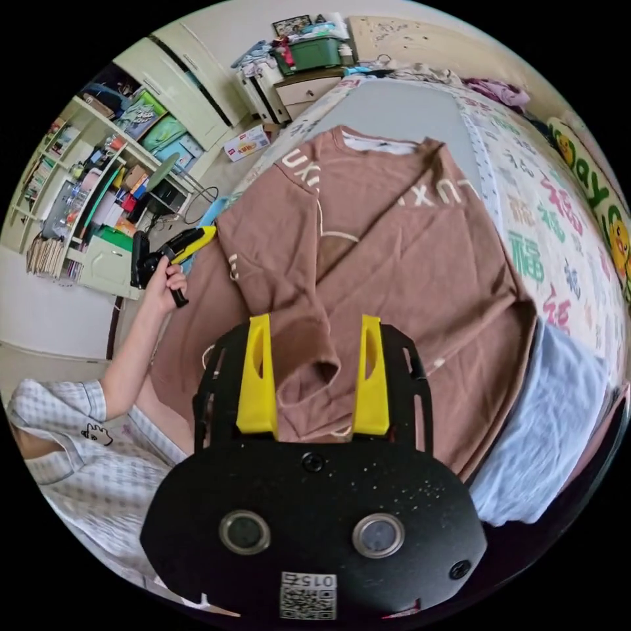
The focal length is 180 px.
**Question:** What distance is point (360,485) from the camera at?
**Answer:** 3.8 cm.

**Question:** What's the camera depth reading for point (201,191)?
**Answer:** 117.9 cm.

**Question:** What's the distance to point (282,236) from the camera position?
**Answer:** 27.0 cm.

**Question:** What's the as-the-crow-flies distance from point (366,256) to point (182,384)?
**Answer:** 38.0 cm.

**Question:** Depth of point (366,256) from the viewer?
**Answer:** 23.2 cm.

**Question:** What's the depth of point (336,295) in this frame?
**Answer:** 23.4 cm.

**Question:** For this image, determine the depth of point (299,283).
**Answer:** 24.5 cm.

